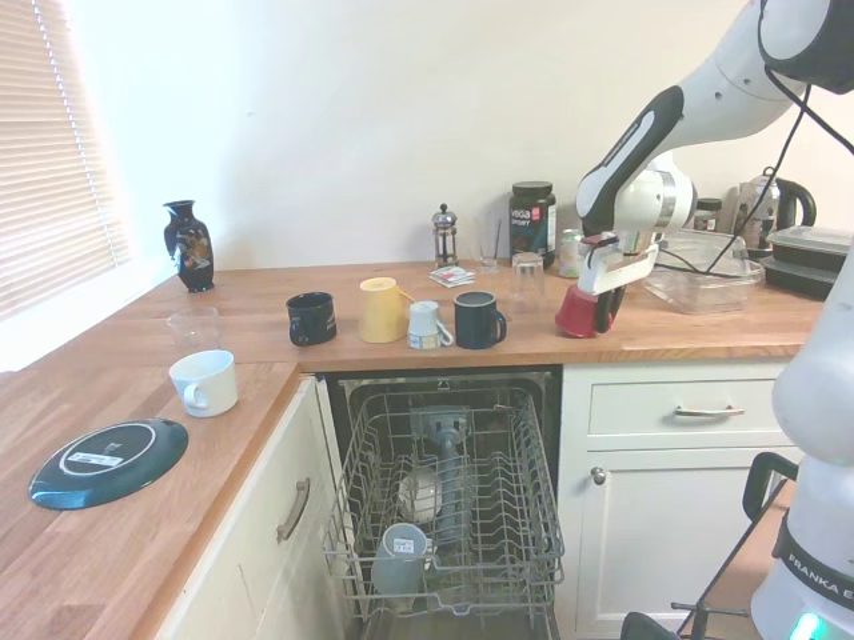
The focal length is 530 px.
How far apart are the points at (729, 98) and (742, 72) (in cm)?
3.3
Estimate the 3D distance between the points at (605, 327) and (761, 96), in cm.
50.9
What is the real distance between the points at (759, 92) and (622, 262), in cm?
40.4
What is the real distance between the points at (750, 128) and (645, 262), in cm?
39.7
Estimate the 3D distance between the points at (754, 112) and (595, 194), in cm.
22.7
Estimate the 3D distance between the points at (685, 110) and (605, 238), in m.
0.320
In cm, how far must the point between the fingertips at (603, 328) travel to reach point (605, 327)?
1.9
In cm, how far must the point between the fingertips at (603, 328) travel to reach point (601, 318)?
3.1
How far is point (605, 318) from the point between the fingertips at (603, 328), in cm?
3.6
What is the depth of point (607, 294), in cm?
97.9
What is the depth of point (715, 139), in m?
0.650
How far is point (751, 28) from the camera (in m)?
0.545
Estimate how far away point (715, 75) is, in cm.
60.3
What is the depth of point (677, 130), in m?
0.652
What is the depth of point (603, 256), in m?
0.902
